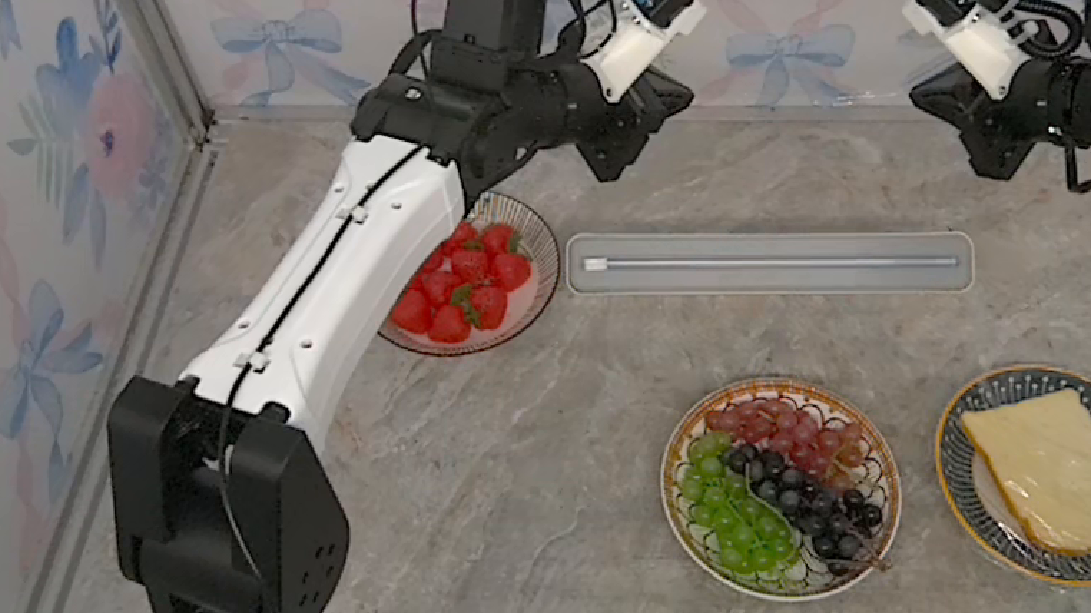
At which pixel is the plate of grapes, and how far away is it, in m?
(772, 490), 0.896 m
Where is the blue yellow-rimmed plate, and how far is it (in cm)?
(1053, 469), 91.7 cm
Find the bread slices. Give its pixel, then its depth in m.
(1070, 487), 0.903 m
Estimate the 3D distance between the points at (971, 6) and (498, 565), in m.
0.586
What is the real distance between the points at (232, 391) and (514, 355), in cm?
54.2
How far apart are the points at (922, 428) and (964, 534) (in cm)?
11.5
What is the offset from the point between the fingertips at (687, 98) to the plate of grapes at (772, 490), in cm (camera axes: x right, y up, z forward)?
7.4, -32.0, 7.4
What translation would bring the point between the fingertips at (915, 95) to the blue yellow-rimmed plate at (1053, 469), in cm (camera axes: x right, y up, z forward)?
14.1, -31.0, 9.2
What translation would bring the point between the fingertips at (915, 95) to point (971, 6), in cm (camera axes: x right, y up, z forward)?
0.3, 4.2, -13.0
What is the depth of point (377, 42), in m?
1.192
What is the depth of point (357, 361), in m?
0.550
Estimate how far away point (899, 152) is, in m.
1.205
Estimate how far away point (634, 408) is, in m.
1.002
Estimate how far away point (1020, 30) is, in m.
0.699
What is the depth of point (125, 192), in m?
1.142
